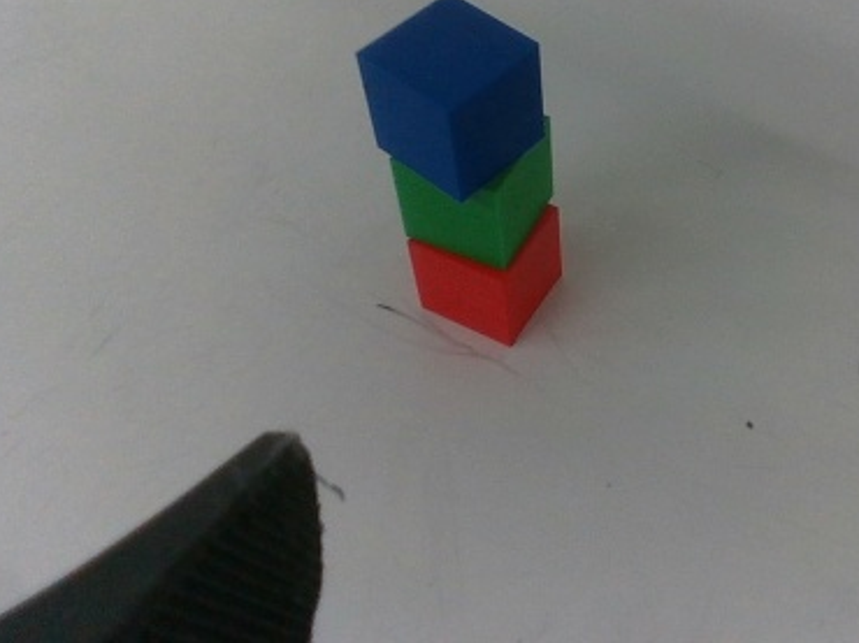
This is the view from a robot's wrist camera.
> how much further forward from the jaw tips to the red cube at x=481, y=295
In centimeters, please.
33.3 cm
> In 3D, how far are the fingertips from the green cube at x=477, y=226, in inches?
13.0 in
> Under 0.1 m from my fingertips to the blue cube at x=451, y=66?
No
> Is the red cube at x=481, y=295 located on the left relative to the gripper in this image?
Yes
